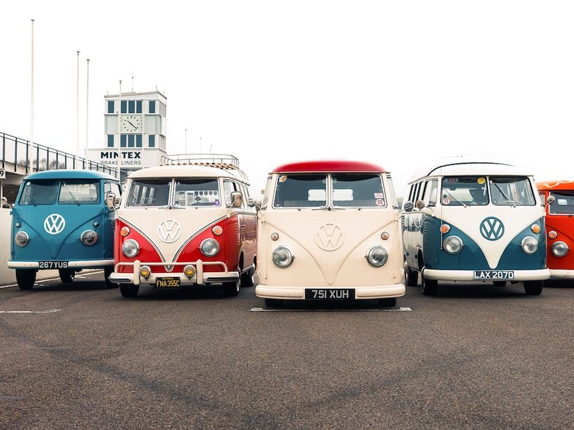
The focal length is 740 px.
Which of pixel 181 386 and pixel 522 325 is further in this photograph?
pixel 522 325

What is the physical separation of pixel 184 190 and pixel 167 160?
598 inches

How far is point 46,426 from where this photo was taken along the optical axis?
4915mm

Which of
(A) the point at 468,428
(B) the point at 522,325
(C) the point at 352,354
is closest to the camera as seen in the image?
(A) the point at 468,428

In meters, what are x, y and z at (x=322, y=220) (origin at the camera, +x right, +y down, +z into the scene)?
(0.54, 0.09, 11.37)

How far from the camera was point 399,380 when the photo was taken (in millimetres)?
6143

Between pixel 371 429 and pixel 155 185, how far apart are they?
10.0m

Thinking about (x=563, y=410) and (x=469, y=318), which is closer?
(x=563, y=410)

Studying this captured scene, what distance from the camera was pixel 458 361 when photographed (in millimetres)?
6938

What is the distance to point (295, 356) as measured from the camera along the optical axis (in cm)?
728

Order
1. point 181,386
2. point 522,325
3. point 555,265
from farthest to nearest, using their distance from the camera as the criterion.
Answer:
point 555,265 > point 522,325 > point 181,386

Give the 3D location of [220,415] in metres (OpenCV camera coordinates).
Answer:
(-0.45, 1.37, 5.09)

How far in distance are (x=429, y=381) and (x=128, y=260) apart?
8407 millimetres

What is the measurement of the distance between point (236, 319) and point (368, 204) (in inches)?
112

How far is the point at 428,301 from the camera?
12.8 m

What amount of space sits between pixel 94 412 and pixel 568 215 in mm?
12372

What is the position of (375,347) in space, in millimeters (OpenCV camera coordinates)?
(935, 1407, 7779)

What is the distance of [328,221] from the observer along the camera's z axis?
11360mm

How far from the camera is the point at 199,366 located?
686 centimetres

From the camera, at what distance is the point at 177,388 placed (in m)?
5.98

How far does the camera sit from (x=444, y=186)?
1386cm

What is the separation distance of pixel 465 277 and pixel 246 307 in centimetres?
402
